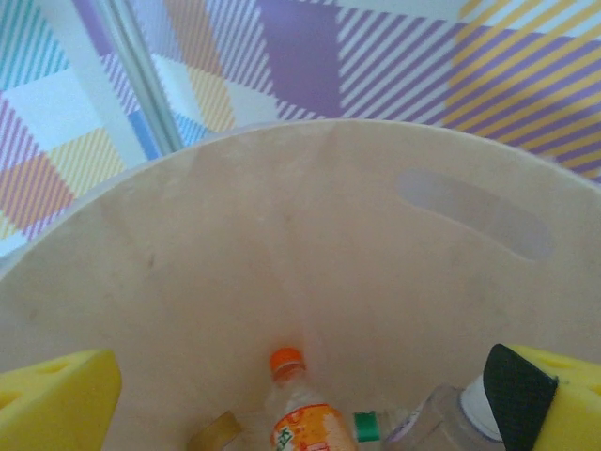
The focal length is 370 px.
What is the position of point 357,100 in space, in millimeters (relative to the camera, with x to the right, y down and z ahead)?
(47, -97, 281)

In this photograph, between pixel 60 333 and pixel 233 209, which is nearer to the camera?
pixel 60 333

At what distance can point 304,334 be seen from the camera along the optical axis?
0.306 meters

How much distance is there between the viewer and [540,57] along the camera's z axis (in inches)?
6.99

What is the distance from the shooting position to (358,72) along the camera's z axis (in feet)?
0.871

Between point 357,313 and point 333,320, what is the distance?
0.070 ft

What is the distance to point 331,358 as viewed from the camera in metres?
0.321

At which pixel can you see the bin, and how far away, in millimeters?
(310, 235), 254 millimeters

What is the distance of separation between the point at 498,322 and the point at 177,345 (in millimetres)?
201

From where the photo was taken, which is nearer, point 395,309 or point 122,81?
point 395,309

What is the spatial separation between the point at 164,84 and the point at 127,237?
0.415 metres

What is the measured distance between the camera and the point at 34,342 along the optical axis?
161 millimetres

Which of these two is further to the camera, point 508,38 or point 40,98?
point 40,98

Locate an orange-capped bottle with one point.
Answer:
(302,418)

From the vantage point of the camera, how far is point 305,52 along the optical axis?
29.3 cm

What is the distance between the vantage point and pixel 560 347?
17.7cm

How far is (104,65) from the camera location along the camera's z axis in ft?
1.701

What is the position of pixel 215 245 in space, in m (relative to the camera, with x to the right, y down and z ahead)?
(-0.052, 0.012, 0.237)

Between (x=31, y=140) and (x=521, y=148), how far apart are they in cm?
57.2
